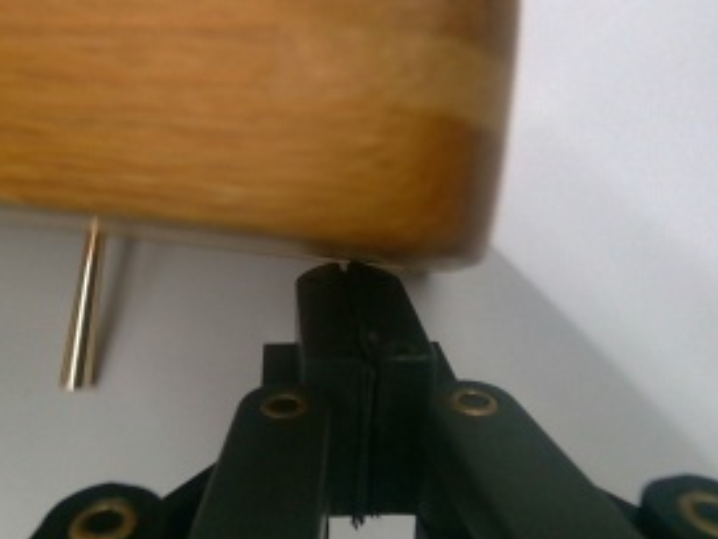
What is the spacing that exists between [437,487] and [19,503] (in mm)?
122

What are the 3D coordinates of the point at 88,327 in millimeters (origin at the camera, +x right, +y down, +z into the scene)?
(-78, 17, 158)

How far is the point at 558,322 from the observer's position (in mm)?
155

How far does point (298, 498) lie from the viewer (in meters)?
0.058

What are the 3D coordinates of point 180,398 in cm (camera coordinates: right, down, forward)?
(-4.8, 3.5, 15.0)

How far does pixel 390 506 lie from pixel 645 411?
0.089 m

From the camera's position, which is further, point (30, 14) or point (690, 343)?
point (690, 343)

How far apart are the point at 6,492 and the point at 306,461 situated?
121 mm

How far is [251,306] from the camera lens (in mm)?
161

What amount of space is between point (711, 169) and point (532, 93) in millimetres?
54

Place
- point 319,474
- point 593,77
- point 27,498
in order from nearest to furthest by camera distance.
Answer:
point 319,474, point 27,498, point 593,77

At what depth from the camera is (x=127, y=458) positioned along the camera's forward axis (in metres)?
0.144

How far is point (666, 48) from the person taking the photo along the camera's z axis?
0.618 feet

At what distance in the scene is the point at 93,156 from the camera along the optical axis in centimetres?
7.4

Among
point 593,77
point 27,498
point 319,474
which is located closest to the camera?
point 319,474

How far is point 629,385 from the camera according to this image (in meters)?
0.148

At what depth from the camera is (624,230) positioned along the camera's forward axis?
16.5 cm

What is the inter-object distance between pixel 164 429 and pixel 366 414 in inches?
3.42

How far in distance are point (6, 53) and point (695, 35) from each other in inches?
7.80

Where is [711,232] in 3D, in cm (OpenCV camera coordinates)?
(9.3, -1.0, 16.3)

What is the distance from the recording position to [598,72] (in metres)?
0.186

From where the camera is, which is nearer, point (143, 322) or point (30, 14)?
point (30, 14)

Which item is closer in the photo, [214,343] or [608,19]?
[214,343]
